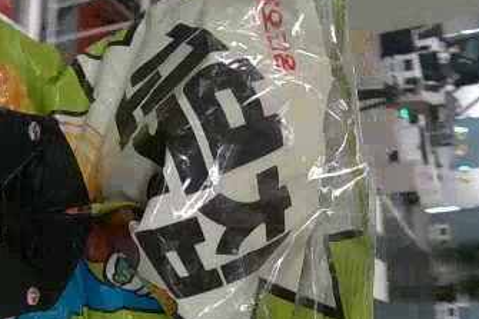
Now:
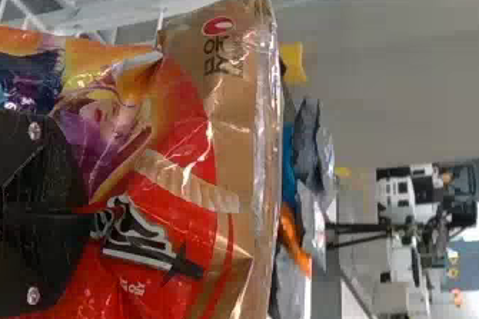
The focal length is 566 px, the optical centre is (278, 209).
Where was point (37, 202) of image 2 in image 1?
on the gripper
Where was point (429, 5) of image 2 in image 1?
out of view
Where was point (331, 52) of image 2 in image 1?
out of view
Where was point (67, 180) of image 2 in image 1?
on the gripper
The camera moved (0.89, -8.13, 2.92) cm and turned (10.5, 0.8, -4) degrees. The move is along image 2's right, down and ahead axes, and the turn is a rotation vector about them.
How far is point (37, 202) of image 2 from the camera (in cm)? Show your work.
In image 1: it moves with the camera, so can't triangulate
Estimated depth ≈ 14.5 cm
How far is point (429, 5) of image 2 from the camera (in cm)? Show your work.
In image 1: out of view, so can't triangulate
Estimated depth ≈ 166.9 cm
